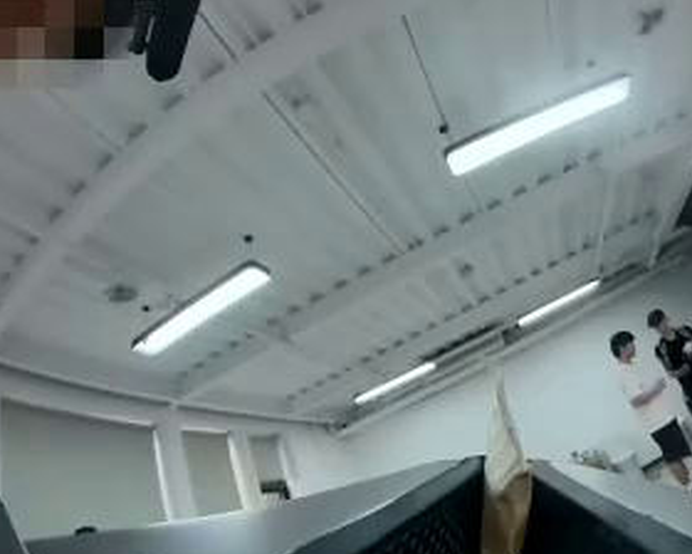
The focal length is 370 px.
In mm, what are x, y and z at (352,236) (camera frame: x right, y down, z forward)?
(38, -287, 2736)

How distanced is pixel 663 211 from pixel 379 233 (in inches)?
126.11

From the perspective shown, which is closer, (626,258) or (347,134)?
(347,134)

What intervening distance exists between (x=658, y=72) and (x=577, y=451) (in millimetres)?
4121

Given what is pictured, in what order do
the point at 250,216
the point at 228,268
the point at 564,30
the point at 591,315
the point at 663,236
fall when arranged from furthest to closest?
the point at 591,315
the point at 663,236
the point at 228,268
the point at 250,216
the point at 564,30

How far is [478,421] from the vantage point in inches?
168.86

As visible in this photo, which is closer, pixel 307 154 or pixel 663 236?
pixel 307 154

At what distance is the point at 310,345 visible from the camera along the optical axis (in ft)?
12.93

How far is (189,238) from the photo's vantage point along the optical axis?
7.974 ft

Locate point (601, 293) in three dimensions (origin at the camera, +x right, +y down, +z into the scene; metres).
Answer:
(3.227, 0.223, 4.017)

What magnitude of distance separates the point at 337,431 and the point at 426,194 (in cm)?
408.9

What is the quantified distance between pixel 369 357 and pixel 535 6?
13.054 ft

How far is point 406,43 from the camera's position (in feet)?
5.32

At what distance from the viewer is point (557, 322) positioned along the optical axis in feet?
13.75

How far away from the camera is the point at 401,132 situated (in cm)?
205.3

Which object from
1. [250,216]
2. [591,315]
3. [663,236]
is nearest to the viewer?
[250,216]

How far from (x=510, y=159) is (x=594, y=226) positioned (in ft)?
5.81

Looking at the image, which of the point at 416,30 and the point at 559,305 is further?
the point at 559,305

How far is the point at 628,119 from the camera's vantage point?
2135 mm

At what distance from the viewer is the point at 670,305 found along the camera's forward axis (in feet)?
11.32

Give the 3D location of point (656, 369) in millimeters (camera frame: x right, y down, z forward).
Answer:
(3589, 1189, 3332)

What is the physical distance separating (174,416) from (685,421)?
601.0cm

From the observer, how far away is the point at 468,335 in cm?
449.3
